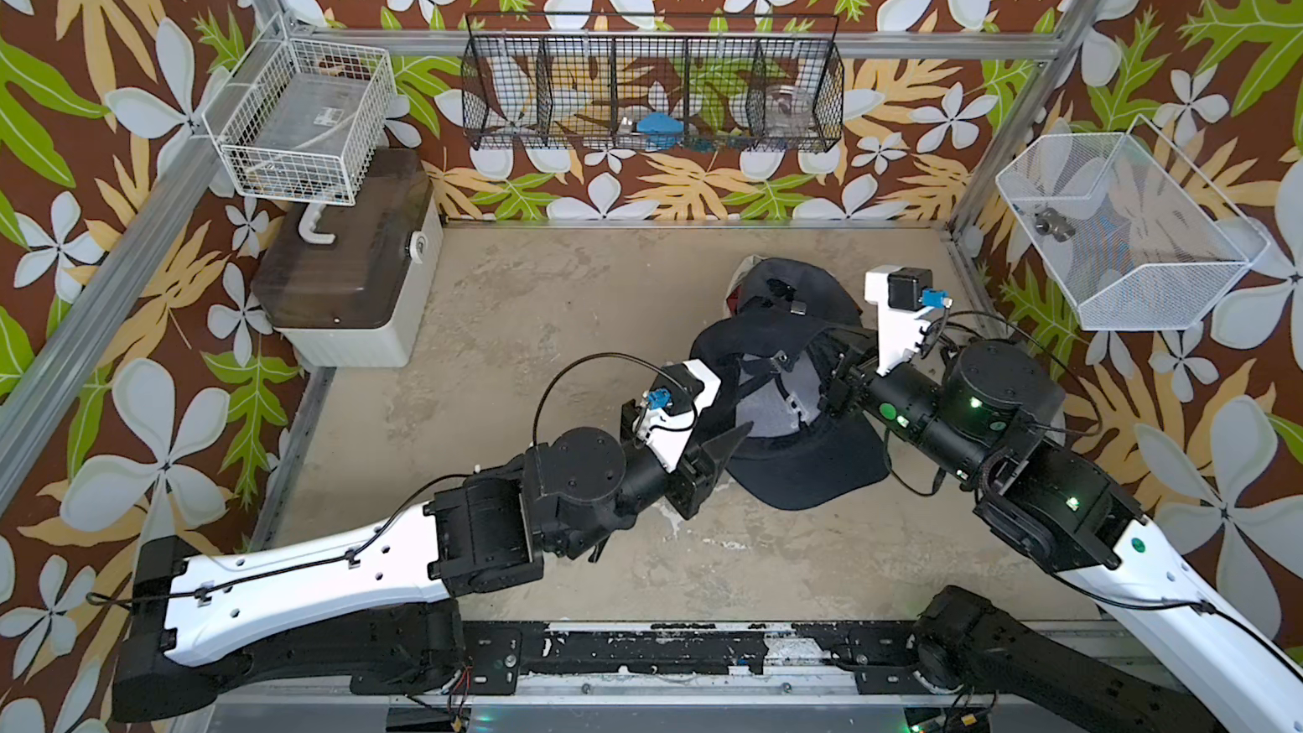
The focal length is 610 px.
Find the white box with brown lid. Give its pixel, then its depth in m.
(340, 284), 0.936 m
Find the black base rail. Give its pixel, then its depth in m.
(881, 655), 0.759 m
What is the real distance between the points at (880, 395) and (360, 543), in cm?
43.8
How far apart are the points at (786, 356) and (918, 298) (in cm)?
14.1
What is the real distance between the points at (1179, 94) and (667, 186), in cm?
75.6
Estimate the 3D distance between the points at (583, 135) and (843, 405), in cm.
72.9
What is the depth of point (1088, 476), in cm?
46.4
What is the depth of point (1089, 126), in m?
0.917
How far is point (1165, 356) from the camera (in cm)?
77.4
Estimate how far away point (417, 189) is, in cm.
109.4
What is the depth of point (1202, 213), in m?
0.718
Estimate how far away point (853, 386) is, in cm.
52.9
